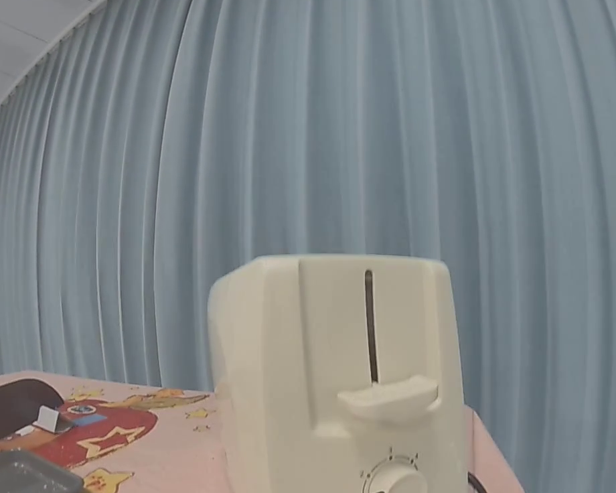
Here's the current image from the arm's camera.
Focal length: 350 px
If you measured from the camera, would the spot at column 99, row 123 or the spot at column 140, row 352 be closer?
the spot at column 140, row 352
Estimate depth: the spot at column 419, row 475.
14 cm
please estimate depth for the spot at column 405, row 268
18 cm
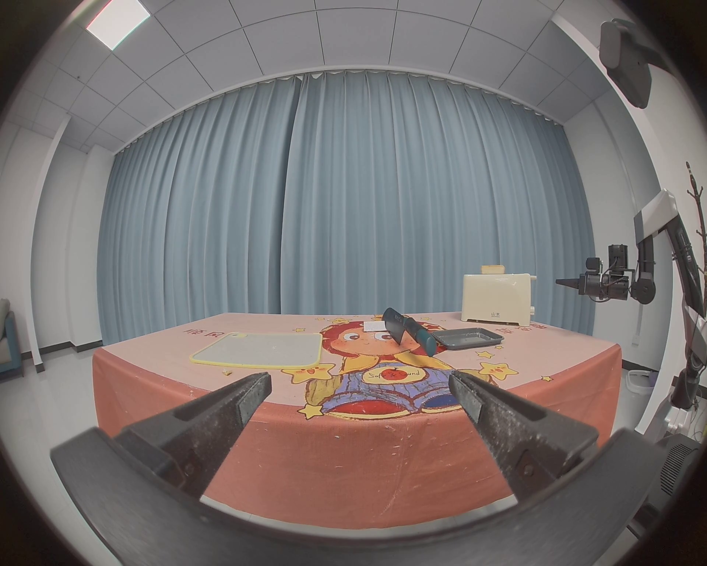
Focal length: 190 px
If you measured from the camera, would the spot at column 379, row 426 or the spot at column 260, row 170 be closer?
the spot at column 379, row 426
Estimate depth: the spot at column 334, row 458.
17 cm
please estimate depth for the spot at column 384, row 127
126 cm
